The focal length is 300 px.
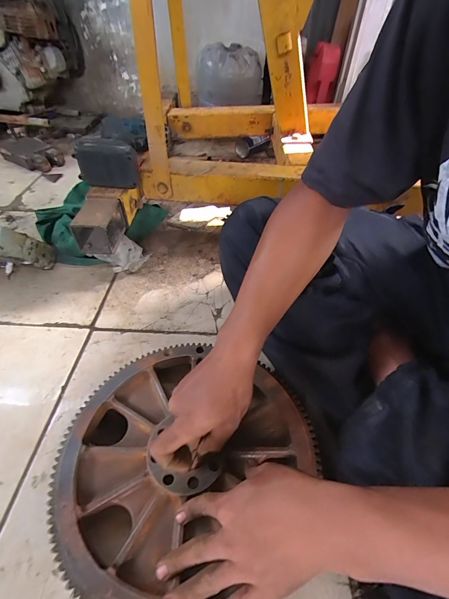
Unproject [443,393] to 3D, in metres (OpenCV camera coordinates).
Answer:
(0.247, 0.106, 0.335)

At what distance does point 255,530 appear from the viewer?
237 mm

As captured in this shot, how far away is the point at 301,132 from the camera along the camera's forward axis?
0.766m

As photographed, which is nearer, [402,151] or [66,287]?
[402,151]

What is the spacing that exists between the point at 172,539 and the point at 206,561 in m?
0.057

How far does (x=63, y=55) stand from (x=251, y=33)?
0.691 metres

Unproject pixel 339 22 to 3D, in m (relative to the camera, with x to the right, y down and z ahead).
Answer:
(0.416, -0.997, 1.068)

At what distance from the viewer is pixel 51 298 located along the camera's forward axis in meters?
0.612

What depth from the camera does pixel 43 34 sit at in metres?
0.920

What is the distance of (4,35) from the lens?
36.02 inches

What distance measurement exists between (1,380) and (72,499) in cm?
26.2

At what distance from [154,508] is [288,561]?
6.69 inches

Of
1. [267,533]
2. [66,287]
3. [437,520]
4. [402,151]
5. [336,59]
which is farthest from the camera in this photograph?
[336,59]

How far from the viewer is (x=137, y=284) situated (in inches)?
25.56

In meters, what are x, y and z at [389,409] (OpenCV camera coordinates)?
(0.189, 0.127, 0.341)

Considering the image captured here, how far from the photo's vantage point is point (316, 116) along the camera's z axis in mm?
941

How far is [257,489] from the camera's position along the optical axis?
0.257 meters

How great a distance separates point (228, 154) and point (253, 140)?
14.5 centimetres

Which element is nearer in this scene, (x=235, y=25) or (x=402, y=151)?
(x=402, y=151)

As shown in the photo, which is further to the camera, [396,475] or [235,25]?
[235,25]

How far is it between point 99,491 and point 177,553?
0.118m

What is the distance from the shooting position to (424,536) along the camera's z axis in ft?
0.623

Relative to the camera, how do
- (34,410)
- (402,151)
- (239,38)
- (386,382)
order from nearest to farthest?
(402,151) < (386,382) < (34,410) < (239,38)
